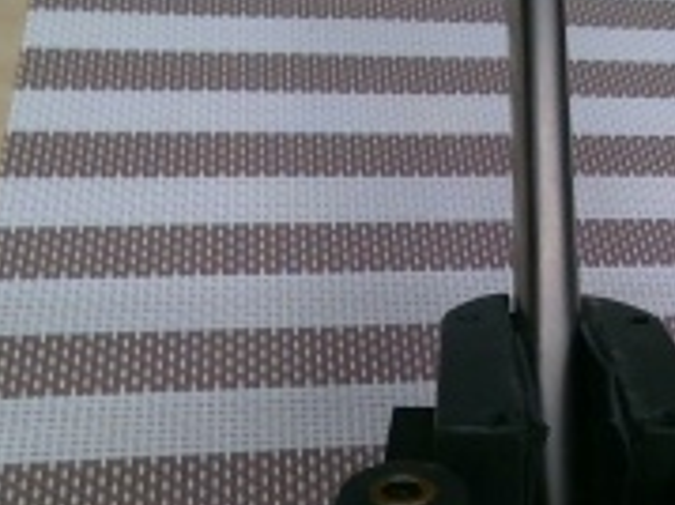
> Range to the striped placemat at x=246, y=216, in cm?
16.2 centimetres.
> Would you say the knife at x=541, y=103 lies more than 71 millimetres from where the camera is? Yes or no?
Yes.
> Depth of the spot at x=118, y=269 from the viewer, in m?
0.155 metres.
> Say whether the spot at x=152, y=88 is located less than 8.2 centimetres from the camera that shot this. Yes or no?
No.
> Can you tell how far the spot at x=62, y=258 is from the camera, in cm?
15.7 centimetres.
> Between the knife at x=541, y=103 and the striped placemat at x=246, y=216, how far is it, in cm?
7.9 centimetres.
